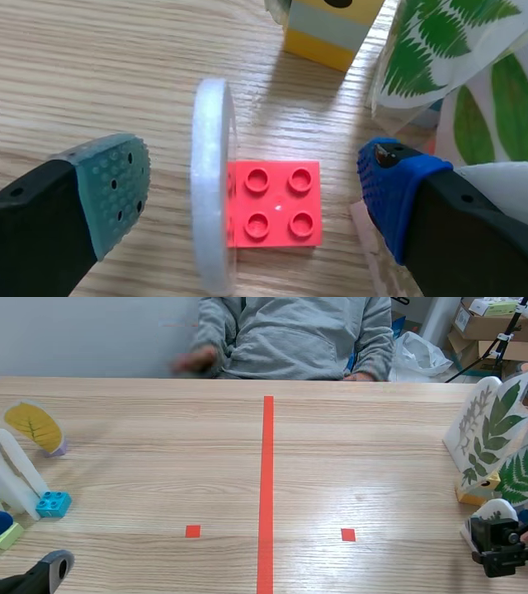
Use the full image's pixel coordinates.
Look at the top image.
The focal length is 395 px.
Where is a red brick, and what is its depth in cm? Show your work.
Pixel: (275, 205)
Edges: (274, 161), (274, 247)
Size in the image = 247 − 161 = 86 px
True size ≈ 3.4 cm
Distance from the camera = focal length × true size ÷ size in the image = 395 × 3.4 ÷ 86 = 15.6 cm
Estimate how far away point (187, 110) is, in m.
0.17
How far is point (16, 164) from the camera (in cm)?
16.1
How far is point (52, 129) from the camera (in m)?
0.17
